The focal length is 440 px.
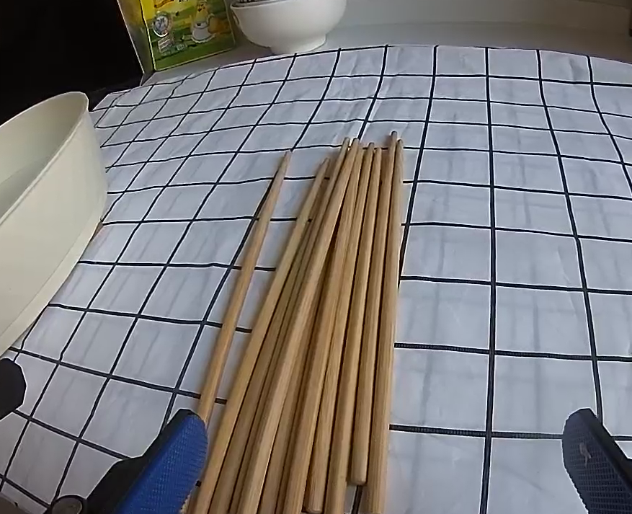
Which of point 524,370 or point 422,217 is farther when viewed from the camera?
point 422,217

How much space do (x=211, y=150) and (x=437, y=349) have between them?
249 millimetres

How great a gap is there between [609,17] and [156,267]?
0.59 metres

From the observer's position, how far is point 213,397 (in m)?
0.19

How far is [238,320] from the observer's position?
21.7 centimetres

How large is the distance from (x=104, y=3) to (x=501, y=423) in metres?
0.63

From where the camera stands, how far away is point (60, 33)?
19.92 inches

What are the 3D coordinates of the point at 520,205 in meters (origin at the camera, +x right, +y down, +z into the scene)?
(0.116, -0.032, 0.235)

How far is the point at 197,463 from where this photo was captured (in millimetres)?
101

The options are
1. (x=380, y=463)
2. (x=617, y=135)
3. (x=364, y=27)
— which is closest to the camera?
(x=380, y=463)

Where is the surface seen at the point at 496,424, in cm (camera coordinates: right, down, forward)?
(6.9, 6.5, 15.2)

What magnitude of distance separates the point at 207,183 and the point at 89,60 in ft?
1.35

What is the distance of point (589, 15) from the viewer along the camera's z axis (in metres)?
0.43

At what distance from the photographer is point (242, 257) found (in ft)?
0.82

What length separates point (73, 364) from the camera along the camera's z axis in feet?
0.73

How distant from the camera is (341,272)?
0.21 m

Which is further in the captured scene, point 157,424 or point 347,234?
point 347,234

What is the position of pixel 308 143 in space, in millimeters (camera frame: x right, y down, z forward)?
(-7, -83, 321)

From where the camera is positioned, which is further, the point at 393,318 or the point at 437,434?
the point at 393,318

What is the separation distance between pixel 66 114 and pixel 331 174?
274mm

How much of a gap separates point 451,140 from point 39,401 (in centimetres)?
31.1

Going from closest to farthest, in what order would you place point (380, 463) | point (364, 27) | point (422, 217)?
point (380, 463)
point (422, 217)
point (364, 27)

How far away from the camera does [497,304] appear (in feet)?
0.63
